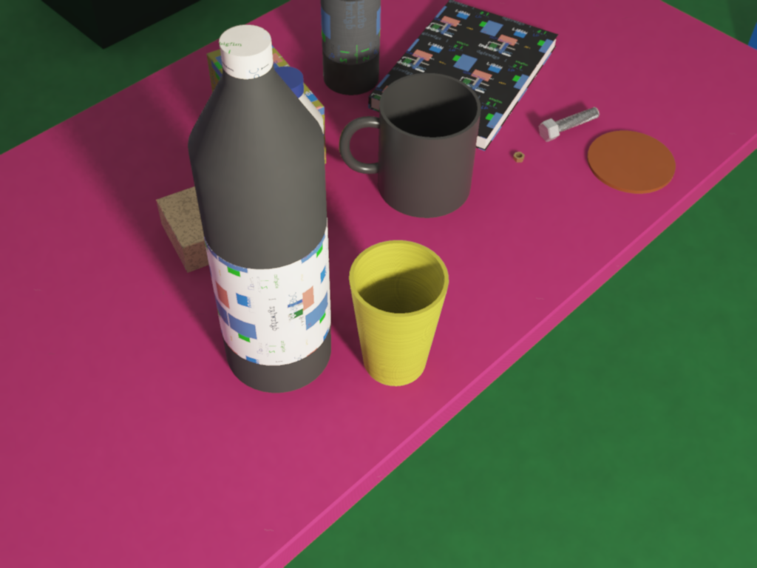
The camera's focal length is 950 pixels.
The depth of the book near (477, 60) is 1.020m.
The depth of the coaster near (631, 162) is 0.942m.
The depth of the bottle near (264, 218) is 0.611m.
The depth of the cup near (397, 291) is 0.767m.
The depth of the spot at pixel (243, 272) is 0.654m.
The depth of the spot at pixel (409, 45) is 1.061m.
